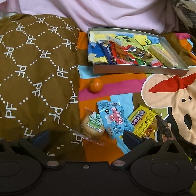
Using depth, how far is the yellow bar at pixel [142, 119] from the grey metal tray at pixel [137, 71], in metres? Best guess: 0.139 metres.
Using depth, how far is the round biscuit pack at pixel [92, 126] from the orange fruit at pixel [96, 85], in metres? Best guess: 0.095 metres.
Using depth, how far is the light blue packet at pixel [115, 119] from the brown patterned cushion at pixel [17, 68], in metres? Best guess: 0.253 metres.
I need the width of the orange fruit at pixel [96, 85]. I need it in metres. Something like 0.037 metres.
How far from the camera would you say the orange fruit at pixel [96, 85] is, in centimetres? Looks like 25.4 centimetres.
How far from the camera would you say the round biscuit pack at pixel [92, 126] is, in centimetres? About 21.3 centimetres from the camera.
